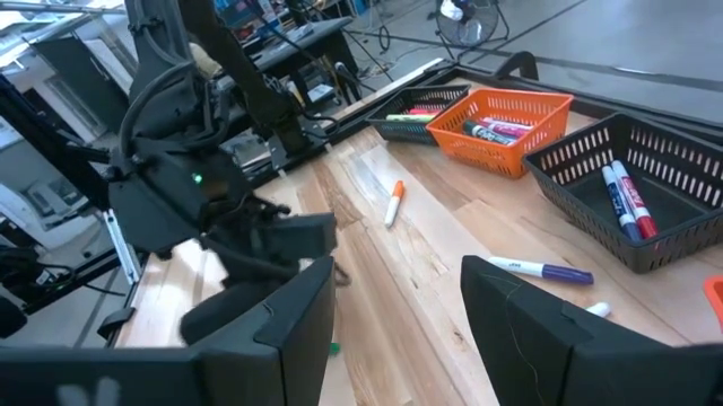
Q: If the gripper traveled in a straight line from the camera to each object, which trip would be longer, the orange-capped marker at (398, 193) or the purple-capped marker at (546, 271)?
A: The orange-capped marker.
Q: To shift a zoomed-in viewing window from the purple-capped marker at (546, 271) over to the orange-capped marker at (398, 193), would the window move left or right?
A: Left.
Q: Which side of the orange-capped marker at (398, 193), right or left from the camera's view, is nearer to the purple-capped marker at (546, 271) for a hand to reach in?
A: Right.
Q: Someone facing the camera is told to glance toward the orange basket at (533, 108). With 12 o'clock straight ahead, should they glance nearer 9 o'clock or 3 o'clock?
A: 9 o'clock.
Q: Pushing the black basket at (671, 161) rightward: does that bring it nearer the image centre?
A: No.
